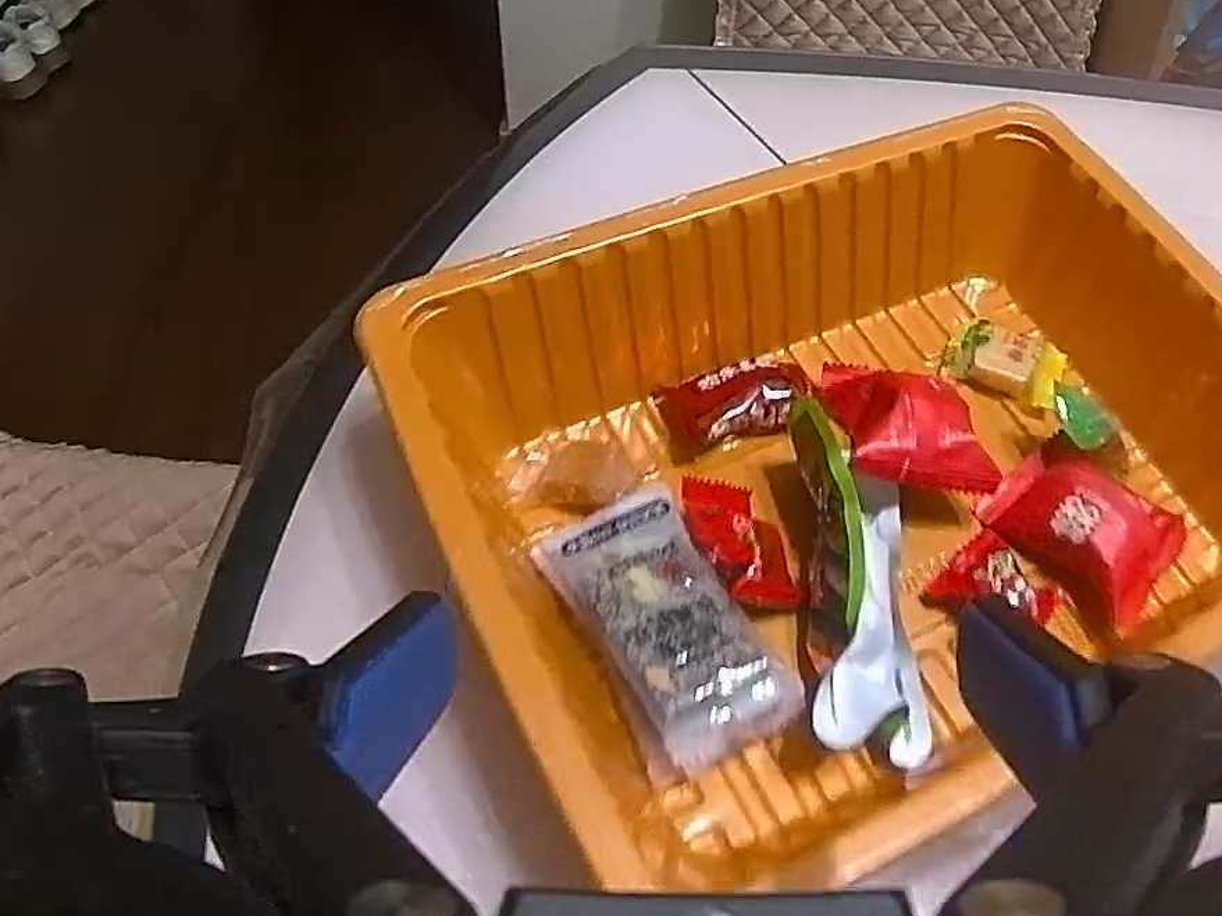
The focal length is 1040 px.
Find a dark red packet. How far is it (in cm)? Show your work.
Location: (745, 398)
Edge pixels: (665, 420), (810, 382)
Apparent size = √((810 − 665)² + (420 − 382)²) = 150 px
Actual size ≈ 5.2 cm
Depth = focal length × actual size / apparent size = 1040 × 5.2 / 150 = 36.1 cm
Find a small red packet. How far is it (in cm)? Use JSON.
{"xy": [1062, 510], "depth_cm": 32.3}
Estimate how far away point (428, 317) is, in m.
0.314
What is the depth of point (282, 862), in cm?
6.4
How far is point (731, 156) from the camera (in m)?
0.474
